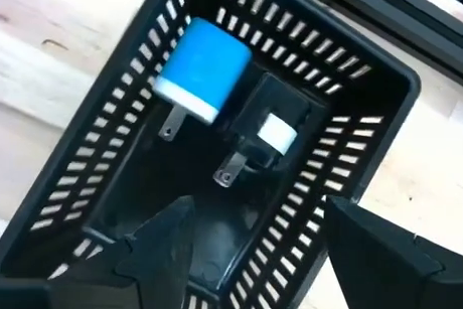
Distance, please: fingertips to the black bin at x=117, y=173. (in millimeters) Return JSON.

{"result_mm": 97}

